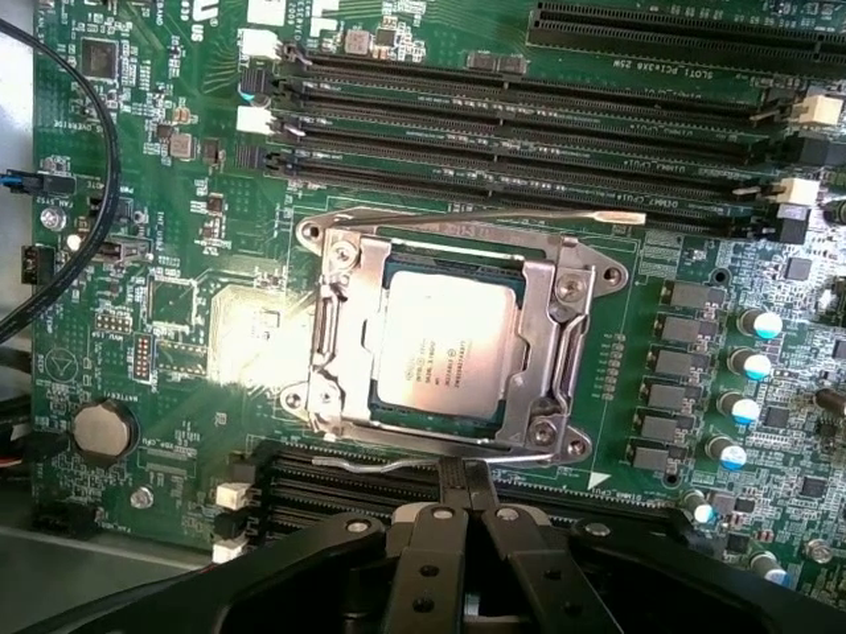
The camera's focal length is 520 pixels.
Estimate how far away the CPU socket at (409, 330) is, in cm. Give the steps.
True span ≈ 8.3 cm
Edges: (315, 320), (581, 350)
Span in the image = √((581 − 315)² + (350 − 320)²) = 268 px
Depth = focal length × true span ÷ span in the image = 520 × 8.3 ÷ 268 = 16.1 cm
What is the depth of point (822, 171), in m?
0.149
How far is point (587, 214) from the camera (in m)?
0.153
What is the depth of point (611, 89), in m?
0.149
